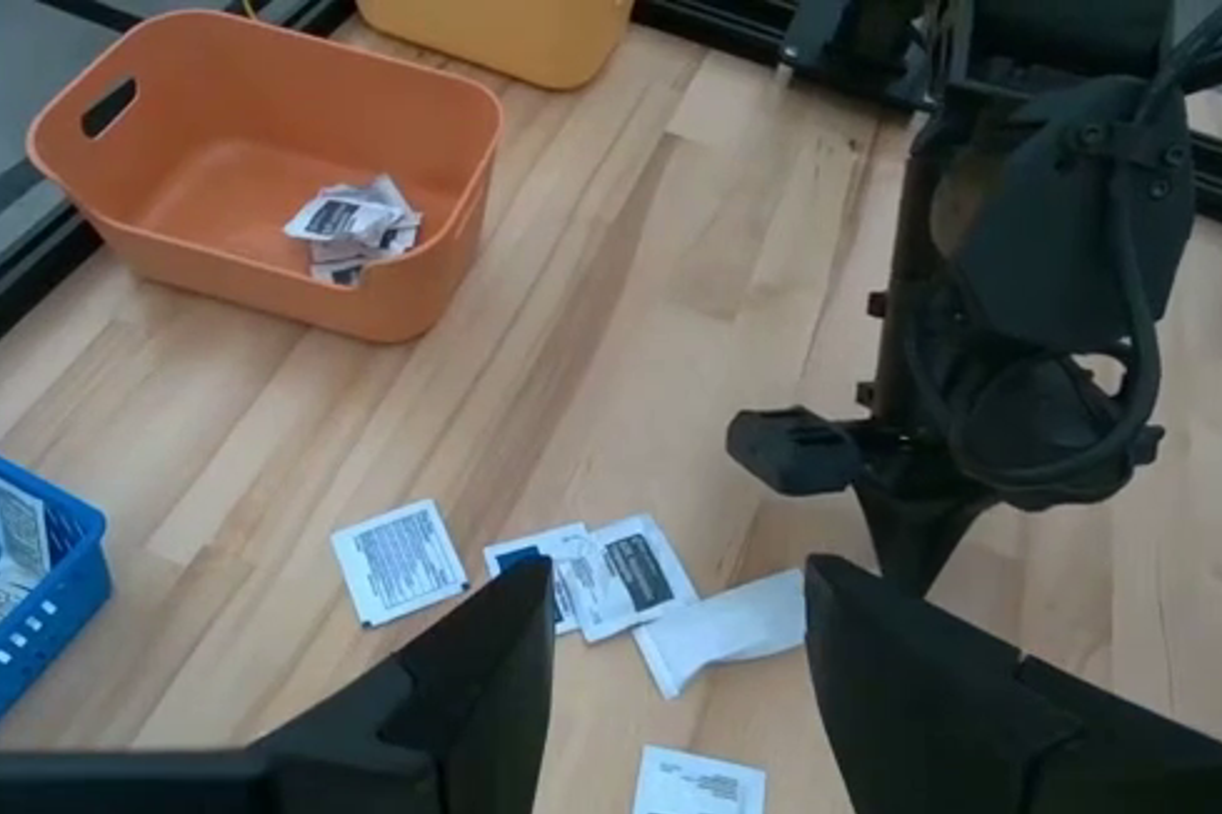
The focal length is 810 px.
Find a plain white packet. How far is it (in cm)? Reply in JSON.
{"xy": [740, 625], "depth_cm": 37.0}
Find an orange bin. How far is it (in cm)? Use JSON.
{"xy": [231, 113], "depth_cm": 47.0}
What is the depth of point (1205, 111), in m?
0.66
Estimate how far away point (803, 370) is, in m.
0.46
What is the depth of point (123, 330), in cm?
41.3
